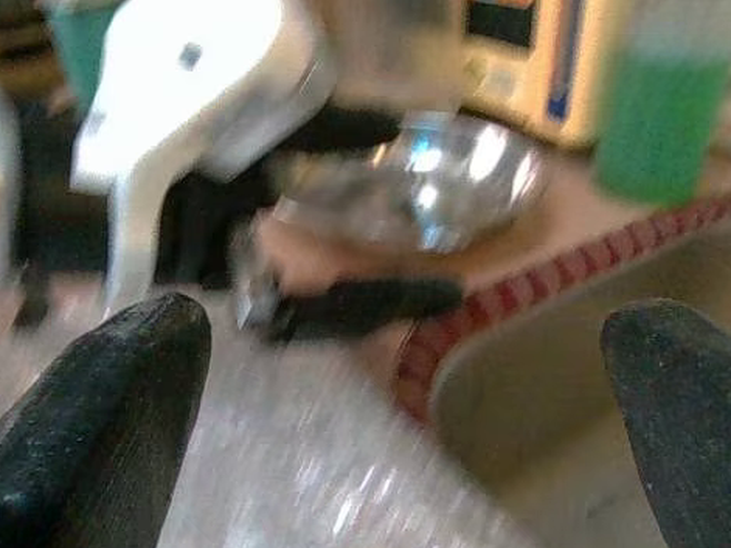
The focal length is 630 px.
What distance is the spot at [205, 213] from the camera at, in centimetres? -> 17.3 centimetres, roughly.
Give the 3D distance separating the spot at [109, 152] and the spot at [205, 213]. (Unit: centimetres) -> ~3.2 centimetres
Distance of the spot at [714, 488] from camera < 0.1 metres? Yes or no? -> yes
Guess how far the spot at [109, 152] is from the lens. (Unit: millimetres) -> Somewhere near 148 millimetres.
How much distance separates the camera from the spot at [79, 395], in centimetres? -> Somewhere near 6.6 centimetres.
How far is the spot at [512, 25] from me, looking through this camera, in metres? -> Somewhere near 0.396 metres.
